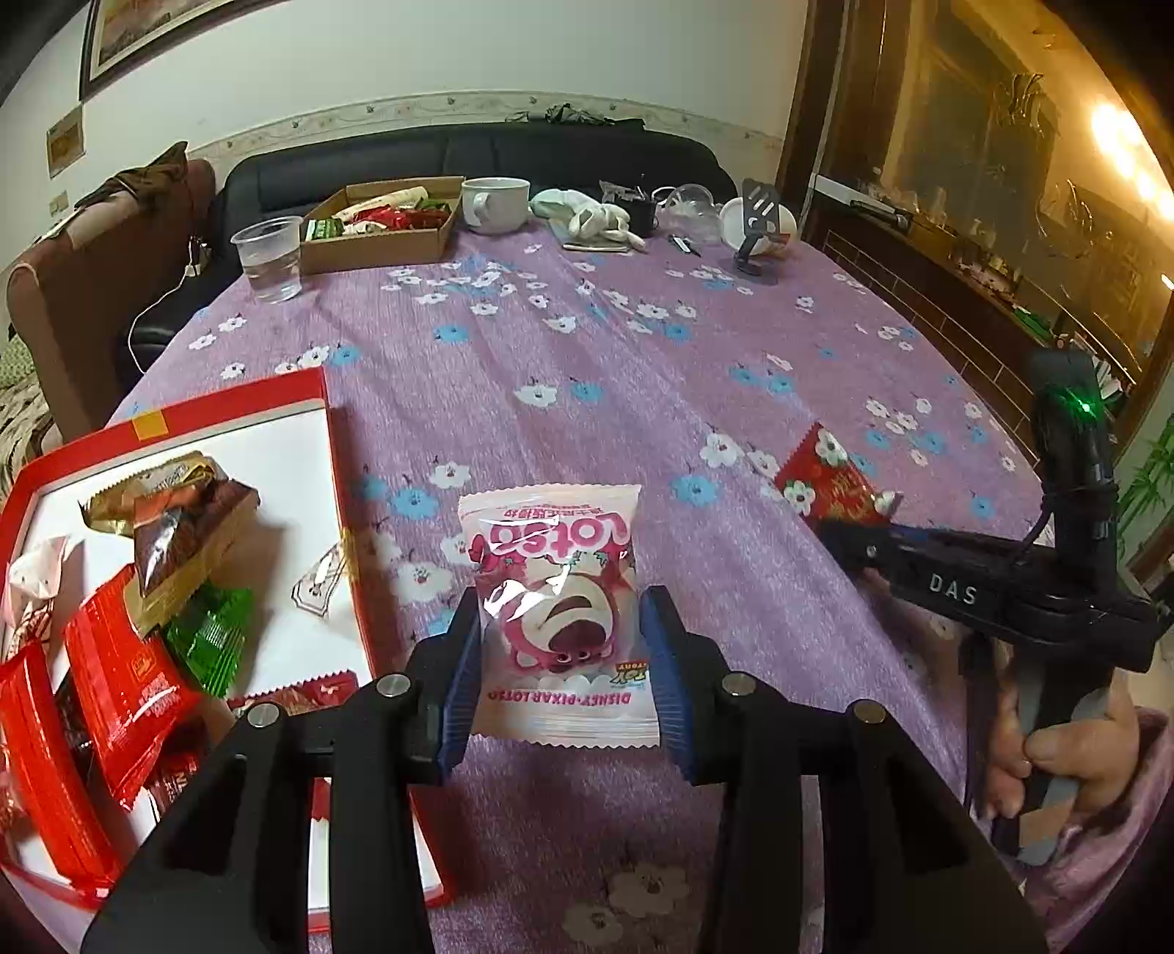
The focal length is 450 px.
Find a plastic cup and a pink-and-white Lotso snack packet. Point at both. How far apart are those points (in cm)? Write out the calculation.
Plastic cup: at (266, 246), depth ≈ 30.8 cm
Pink-and-white Lotso snack packet: at (564, 654), depth ≈ 10.1 cm
Offset across the image ≈ 37.5 cm
Depth offset = 30.8 − 10.1 = 20.7 cm
Total distance = √(offset across the image² + depth offset²) = √(37.5² + 20.7²) = 42.8 cm
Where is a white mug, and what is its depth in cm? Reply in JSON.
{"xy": [495, 203], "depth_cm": 44.7}
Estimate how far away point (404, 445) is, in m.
0.230
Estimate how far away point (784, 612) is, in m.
0.181
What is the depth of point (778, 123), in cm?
129.5
